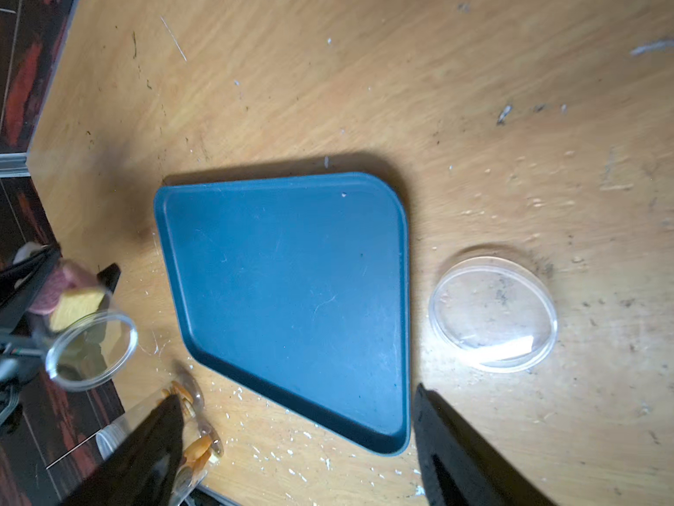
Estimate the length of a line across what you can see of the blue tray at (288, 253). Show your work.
Real size ≈ 22.0 cm
Opposite edges: (278, 179), (294, 410)
Size in pixels = √((294 − 278)² + (410 − 179)²) = 232 px
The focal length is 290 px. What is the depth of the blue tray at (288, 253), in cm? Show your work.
Depth = focal length × real size / size in pixels = 290 × 22.0 / 232 = 27.5 cm
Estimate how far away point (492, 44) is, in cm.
14.8
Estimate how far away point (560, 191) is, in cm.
14.7
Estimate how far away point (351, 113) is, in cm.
19.9
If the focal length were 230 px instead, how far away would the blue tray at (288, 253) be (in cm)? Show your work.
Depth = focal length × real size / size in pixels = 230 × 22.0 / 232 = 21.8 cm
